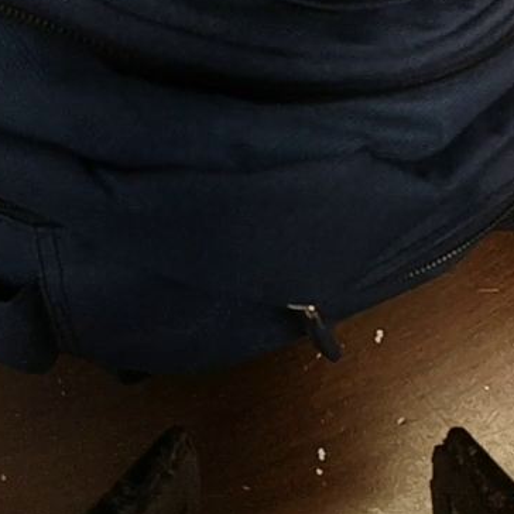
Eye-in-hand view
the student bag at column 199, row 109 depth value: 3 inches
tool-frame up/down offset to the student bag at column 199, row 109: up: 3 inches
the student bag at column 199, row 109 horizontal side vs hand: left
